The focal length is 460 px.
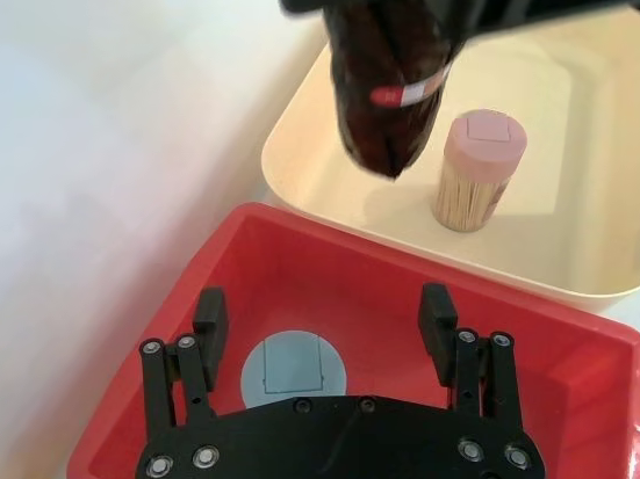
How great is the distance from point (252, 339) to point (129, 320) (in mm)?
80

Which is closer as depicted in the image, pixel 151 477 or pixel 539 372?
pixel 151 477

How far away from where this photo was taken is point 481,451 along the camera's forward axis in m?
0.104

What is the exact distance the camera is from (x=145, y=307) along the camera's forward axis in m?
0.293

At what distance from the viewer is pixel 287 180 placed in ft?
1.214

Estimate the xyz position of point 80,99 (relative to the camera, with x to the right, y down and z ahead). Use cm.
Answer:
(-10.8, -6.3, 20.3)

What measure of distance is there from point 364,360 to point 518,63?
1.184 feet

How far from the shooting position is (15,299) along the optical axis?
0.639 feet

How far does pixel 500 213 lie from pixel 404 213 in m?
0.075

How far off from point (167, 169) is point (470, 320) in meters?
0.207

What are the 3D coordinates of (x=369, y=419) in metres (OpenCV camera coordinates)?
(0.012, 0.044, 0.111)

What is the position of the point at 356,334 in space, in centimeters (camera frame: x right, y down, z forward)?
(2.4, 6.5, 31.1)

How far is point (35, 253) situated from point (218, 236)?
0.098m

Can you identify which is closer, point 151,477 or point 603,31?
point 151,477

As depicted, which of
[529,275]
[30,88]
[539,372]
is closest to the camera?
[30,88]

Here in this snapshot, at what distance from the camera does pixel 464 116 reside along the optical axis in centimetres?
31.7

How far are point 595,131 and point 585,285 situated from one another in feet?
0.554

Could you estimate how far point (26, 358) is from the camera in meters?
0.208

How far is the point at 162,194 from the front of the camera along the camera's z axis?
0.931 ft

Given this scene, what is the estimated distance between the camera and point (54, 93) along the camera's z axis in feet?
0.621

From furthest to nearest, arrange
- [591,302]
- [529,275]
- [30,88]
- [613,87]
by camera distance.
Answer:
[613,87], [529,275], [591,302], [30,88]

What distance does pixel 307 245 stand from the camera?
11.24 inches

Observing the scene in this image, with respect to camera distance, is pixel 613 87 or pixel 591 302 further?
pixel 613 87
